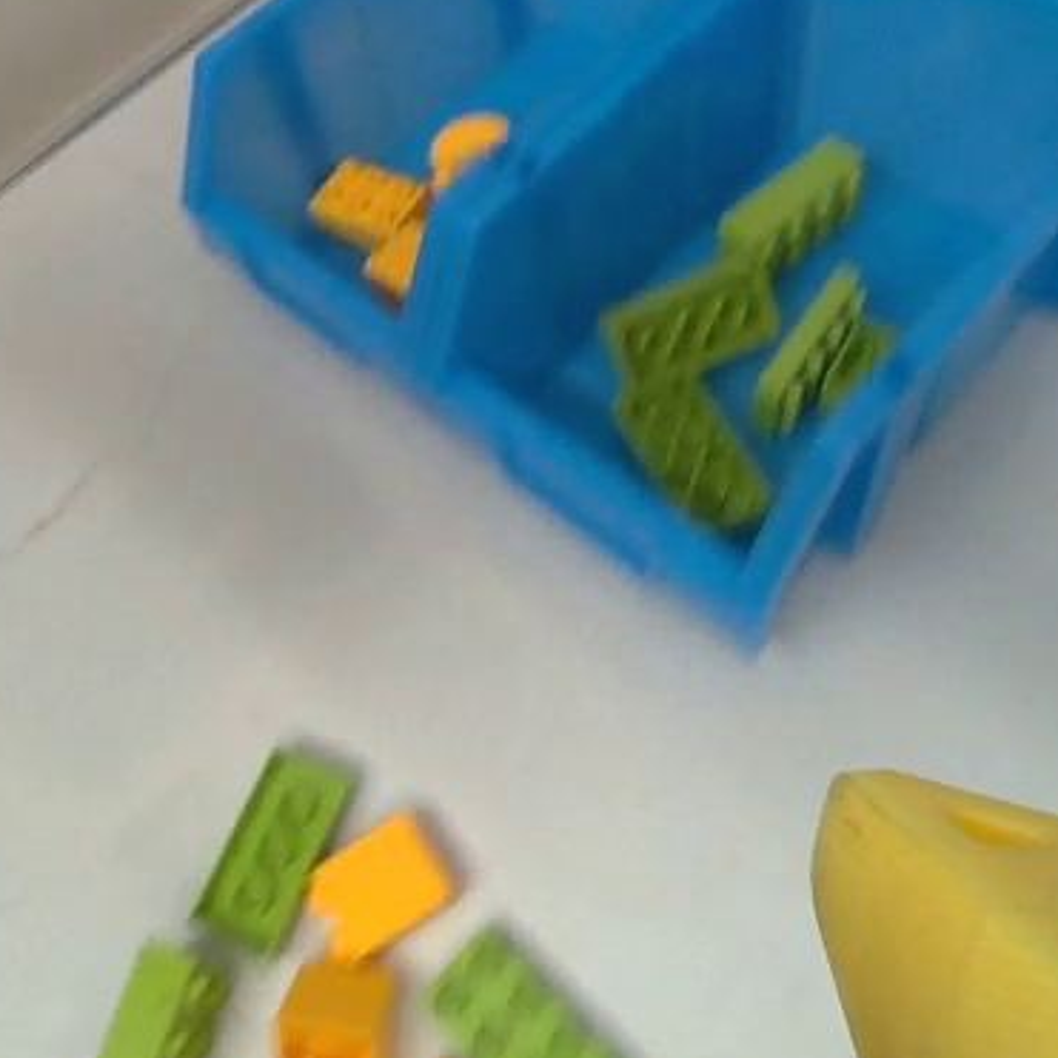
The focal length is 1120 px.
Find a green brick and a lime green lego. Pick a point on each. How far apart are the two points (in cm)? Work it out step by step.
Green brick: pixel (158, 1042), depth ≈ 33.8 cm
Lime green lego: pixel (298, 802), depth ≈ 39.1 cm
Gap across the image ≈ 6.8 cm
Depth gap = 39.1 - 33.8 = 5.3 cm
Straight-line distance = √(gap across the image² + depth gap²) = √(6.8² + 5.3²) = 8.6 cm
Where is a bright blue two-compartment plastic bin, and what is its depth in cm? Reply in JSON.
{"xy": [671, 18], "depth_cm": 41.2}
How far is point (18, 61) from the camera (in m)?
0.680
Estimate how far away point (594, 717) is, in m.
0.391
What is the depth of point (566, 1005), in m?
0.344
